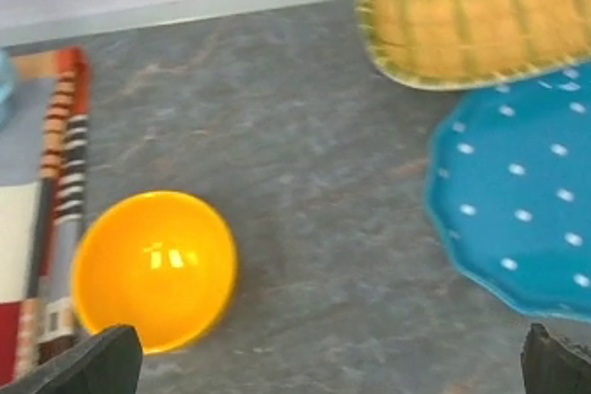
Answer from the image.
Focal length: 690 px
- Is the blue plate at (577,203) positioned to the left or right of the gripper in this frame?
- right
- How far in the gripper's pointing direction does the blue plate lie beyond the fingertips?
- around 24.9 centimetres
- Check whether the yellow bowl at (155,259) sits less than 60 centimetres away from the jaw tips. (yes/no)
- yes
